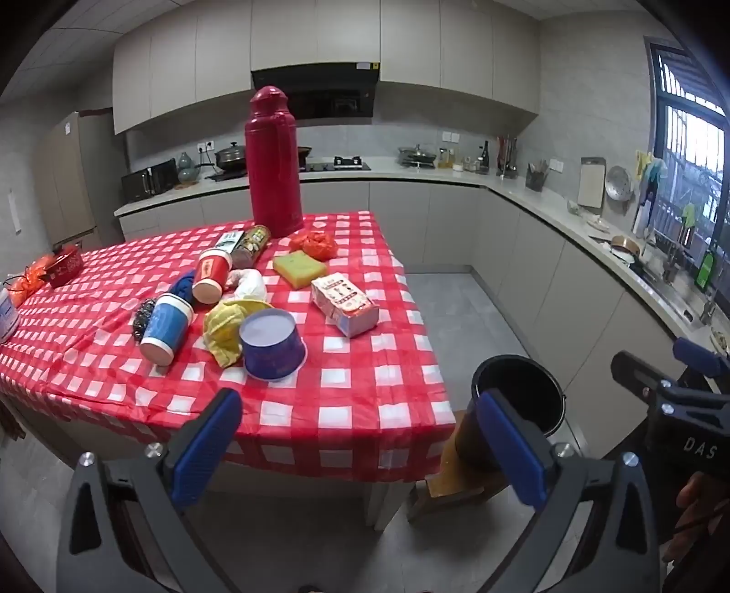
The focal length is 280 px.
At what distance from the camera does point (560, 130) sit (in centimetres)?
132.2

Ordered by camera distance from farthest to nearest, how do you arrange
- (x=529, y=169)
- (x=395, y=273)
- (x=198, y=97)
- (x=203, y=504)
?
(x=529, y=169) → (x=198, y=97) → (x=203, y=504) → (x=395, y=273)

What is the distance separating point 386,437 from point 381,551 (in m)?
0.871

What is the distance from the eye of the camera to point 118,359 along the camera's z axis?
32.0 cm

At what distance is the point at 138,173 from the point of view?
151.3 centimetres

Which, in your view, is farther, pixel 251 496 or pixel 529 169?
pixel 529 169

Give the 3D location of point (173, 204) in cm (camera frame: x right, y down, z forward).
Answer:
(-134.6, -79.0, 163.1)

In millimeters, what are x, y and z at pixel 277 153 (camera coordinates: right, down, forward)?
(-174, -347, 530)

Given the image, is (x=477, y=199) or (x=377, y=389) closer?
(x=377, y=389)

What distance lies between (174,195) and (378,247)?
6.049ft

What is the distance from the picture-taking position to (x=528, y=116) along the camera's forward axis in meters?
1.603

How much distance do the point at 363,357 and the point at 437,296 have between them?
172.1 centimetres

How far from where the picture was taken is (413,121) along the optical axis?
6.230 ft

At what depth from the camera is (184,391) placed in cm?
29.3

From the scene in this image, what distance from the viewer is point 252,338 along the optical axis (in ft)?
0.987

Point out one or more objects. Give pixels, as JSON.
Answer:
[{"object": "window", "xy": [691, 151]}]

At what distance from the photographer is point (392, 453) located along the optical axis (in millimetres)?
267

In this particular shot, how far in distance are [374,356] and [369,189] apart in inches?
65.14
